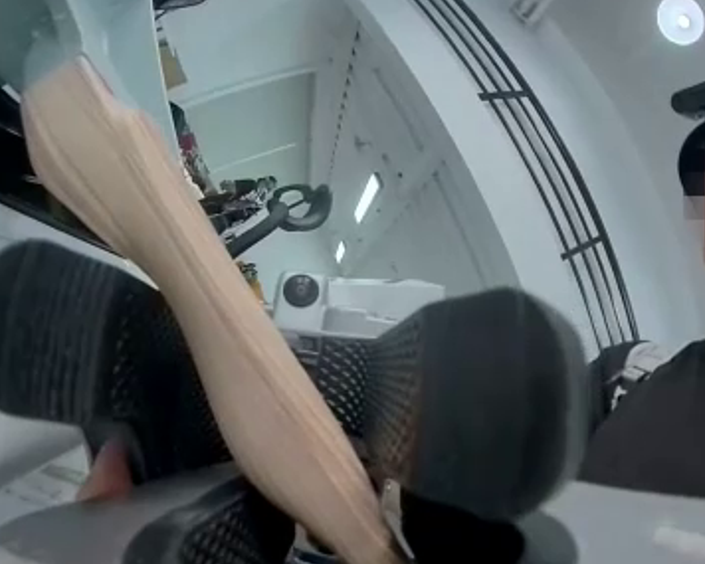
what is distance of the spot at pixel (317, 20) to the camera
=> Maybe 8.4 feet.
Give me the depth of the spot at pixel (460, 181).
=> The spot at pixel (460, 181) sits about 7.4 feet away.
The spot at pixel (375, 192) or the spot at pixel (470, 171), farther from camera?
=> The spot at pixel (375, 192) is deeper.
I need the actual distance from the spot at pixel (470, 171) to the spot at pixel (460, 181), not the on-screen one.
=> Close to 0.5 feet.
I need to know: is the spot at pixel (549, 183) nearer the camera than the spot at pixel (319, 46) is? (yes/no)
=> Yes.
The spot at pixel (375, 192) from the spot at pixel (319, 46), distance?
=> Roughly 6.1 feet in a straight line.
